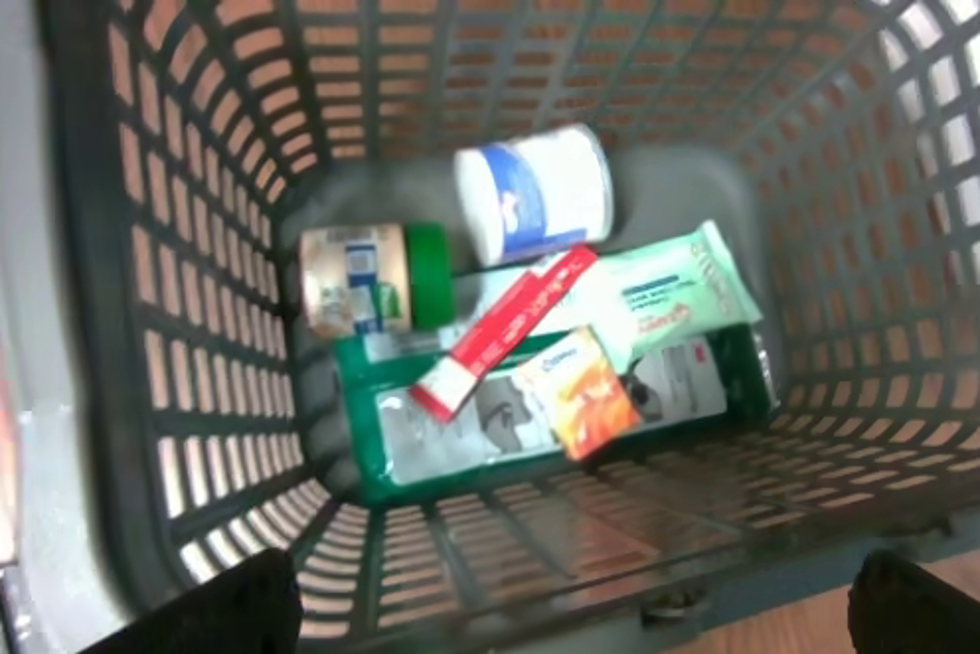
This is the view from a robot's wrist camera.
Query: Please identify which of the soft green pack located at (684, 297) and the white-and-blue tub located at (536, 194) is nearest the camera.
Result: The white-and-blue tub, by the look of it.
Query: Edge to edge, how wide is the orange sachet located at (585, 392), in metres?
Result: I'd put it at 0.05 m.
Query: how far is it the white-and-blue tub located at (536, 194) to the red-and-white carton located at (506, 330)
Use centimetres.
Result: Approximately 9 cm.
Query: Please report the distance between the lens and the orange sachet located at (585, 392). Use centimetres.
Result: I'd estimate 42 cm.
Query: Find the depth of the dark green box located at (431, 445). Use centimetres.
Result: Depth: 41 cm.
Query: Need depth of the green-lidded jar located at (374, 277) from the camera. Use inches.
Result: I'd say 14 in.
